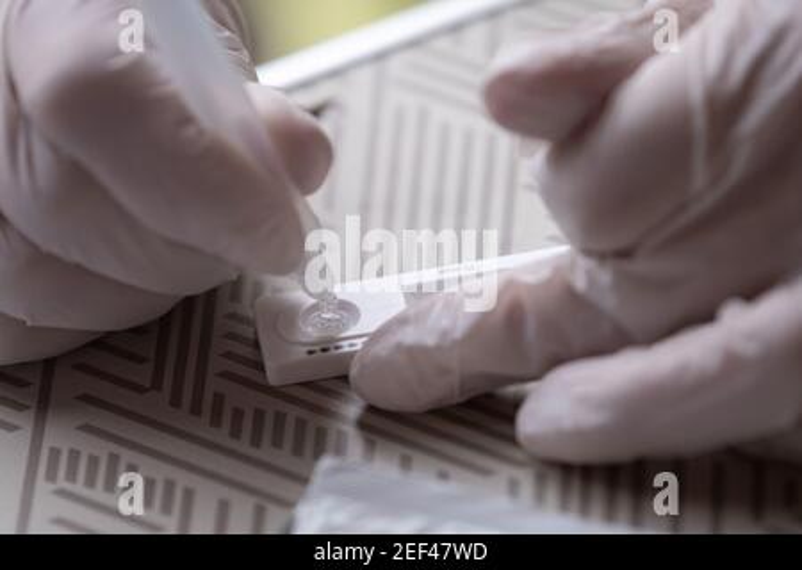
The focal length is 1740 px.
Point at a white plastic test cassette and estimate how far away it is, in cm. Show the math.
Location: (364, 312)
Edge pixels: (264, 351), (564, 248)
Apparent size = √((564 − 264)² + (351 − 248)²) = 317 px
Actual size ≈ 5.8 cm
Depth = focal length × actual size ÷ apparent size = 1740 × 5.8 ÷ 317 = 31.8 cm
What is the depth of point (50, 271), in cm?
29.7
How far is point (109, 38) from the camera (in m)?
0.28
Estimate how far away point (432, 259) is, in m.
0.34
